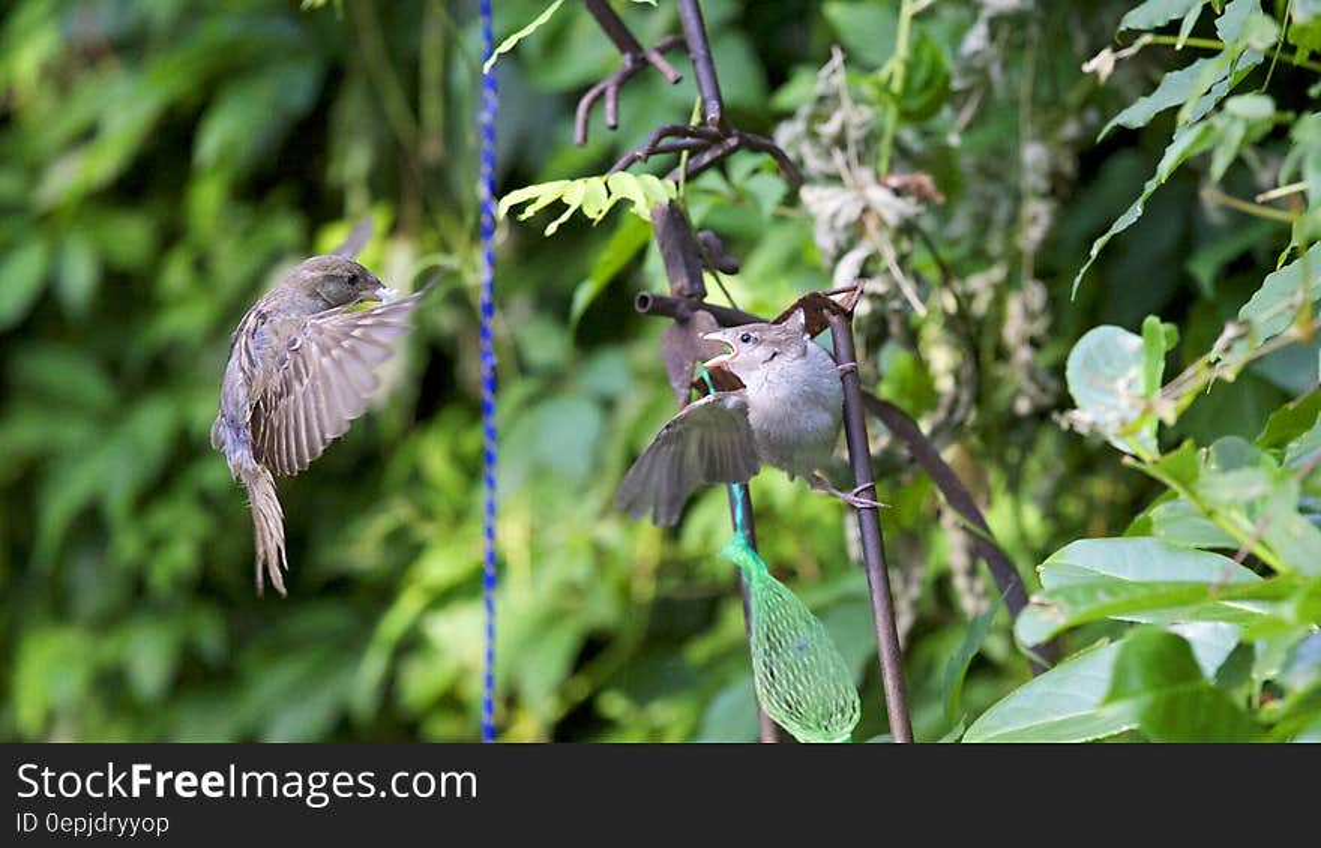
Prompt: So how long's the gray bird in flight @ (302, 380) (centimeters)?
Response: 14.9

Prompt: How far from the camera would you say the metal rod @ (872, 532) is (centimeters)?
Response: 94.3

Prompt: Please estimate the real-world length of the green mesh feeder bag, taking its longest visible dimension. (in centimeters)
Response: 9.6

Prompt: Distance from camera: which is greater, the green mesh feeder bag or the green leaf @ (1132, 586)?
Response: green mesh feeder bag

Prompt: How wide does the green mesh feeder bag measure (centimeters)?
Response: 3.7

